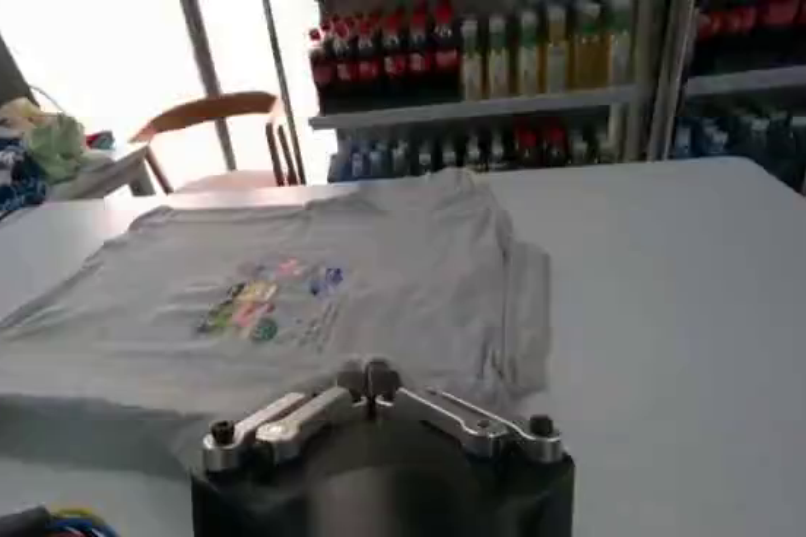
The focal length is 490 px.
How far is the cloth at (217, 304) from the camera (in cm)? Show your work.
True span ~ 59.4 cm
Edges: (7, 318), (546, 284)
Span in pixels = sqrt((546 - 7)**2 + (318 - 284)**2) = 540 px
Distance = focal length * true span / span in pixels = 490 * 59.4 / 540 = 53.9 cm
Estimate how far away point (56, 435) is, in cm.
38.7
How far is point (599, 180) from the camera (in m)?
0.633
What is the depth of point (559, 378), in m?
0.358
